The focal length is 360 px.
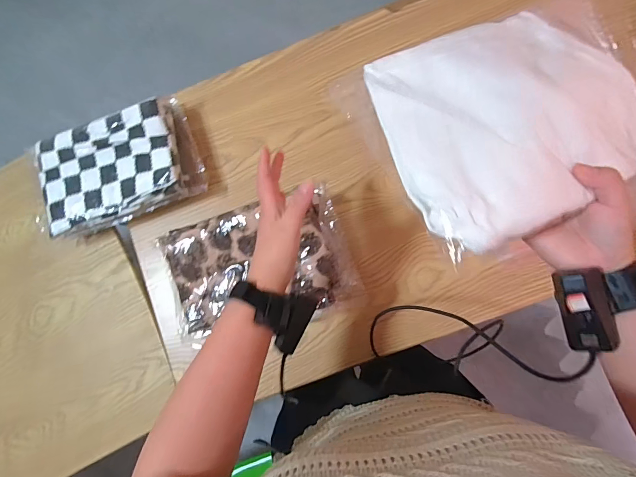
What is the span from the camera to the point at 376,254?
25.08 inches

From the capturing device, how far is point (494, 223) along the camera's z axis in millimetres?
296

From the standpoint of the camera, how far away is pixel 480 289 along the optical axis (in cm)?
62.0

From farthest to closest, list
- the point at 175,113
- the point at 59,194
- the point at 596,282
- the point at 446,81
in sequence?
the point at 175,113
the point at 59,194
the point at 446,81
the point at 596,282

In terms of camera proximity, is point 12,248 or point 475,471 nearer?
point 475,471

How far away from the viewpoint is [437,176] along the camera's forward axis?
1.060 feet

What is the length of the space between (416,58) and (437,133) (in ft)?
0.328

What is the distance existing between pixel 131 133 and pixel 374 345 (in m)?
0.547

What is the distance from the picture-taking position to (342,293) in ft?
1.904

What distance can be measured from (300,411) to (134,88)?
5.752 feet

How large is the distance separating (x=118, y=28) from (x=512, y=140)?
6.209 ft

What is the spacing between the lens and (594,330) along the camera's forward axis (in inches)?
12.21

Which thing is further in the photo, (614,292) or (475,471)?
(614,292)

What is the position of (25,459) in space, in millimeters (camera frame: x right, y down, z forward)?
(-571, 430, 670)

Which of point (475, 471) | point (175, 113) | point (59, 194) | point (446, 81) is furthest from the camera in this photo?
point (175, 113)

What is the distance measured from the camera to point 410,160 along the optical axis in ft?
1.107

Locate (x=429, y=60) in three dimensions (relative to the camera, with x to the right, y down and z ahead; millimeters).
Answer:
(112, -181, 373)

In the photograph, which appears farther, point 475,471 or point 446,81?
point 446,81

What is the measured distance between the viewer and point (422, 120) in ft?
1.131

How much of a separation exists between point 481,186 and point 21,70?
2.141 m

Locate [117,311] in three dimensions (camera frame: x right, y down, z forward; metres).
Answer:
(-0.381, 0.138, 0.662)

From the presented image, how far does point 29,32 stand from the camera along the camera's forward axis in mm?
1566

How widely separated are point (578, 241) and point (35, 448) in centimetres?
94.0
